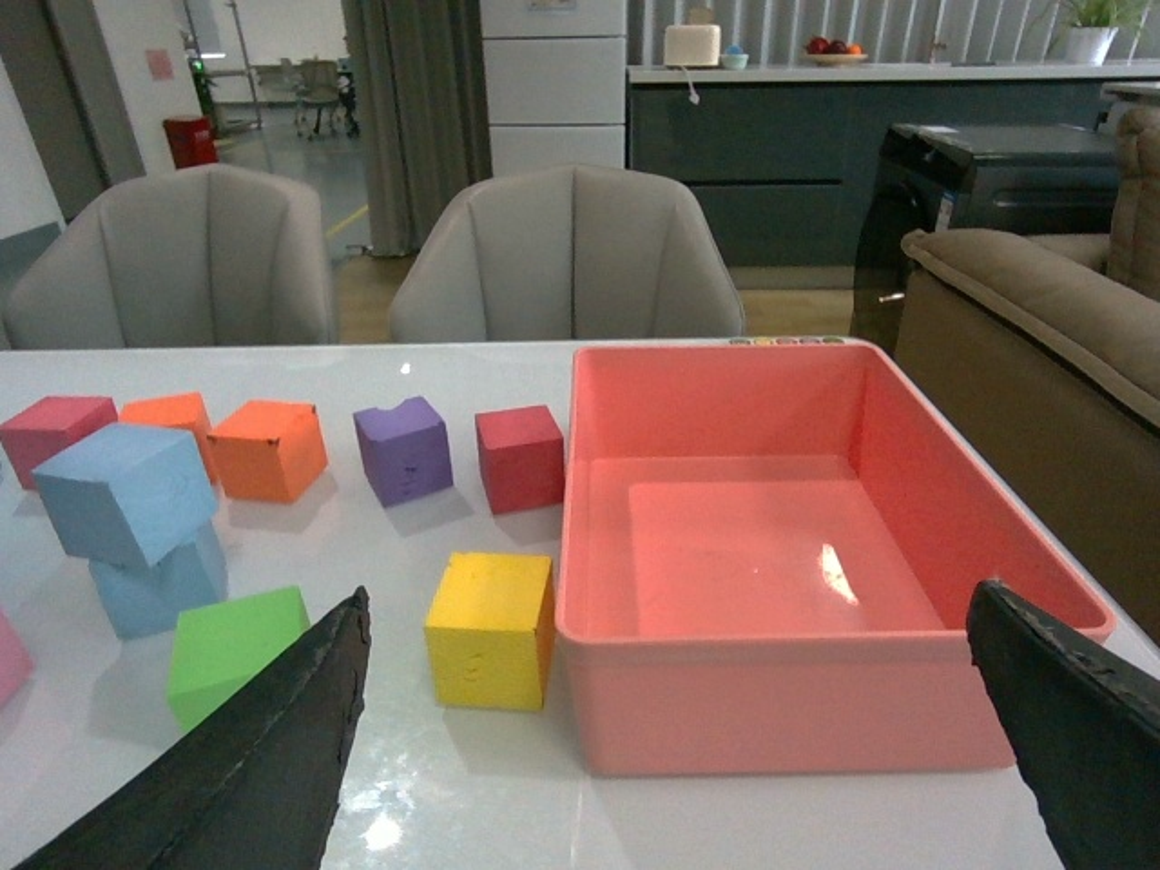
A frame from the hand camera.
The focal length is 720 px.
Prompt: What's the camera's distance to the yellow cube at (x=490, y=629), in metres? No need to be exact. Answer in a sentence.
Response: From where the picture was taken, the yellow cube at (x=490, y=629) is about 0.38 metres away.

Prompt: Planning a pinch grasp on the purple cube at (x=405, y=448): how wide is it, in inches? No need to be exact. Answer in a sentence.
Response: To fit around the purple cube at (x=405, y=448), the fingers should spread 3 inches.

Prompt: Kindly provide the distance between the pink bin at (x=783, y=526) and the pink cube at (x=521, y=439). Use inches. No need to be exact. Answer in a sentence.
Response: The vector from the pink bin at (x=783, y=526) to the pink cube at (x=521, y=439) has a length of 8 inches.

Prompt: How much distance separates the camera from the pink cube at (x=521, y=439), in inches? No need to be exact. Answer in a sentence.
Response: The camera sees the pink cube at (x=521, y=439) at a depth of 22 inches.

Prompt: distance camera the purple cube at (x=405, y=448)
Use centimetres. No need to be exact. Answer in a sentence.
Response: The camera sees the purple cube at (x=405, y=448) at a depth of 56 centimetres.

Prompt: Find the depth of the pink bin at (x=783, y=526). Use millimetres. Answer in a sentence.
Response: The z-distance from the camera to the pink bin at (x=783, y=526) is 549 millimetres.

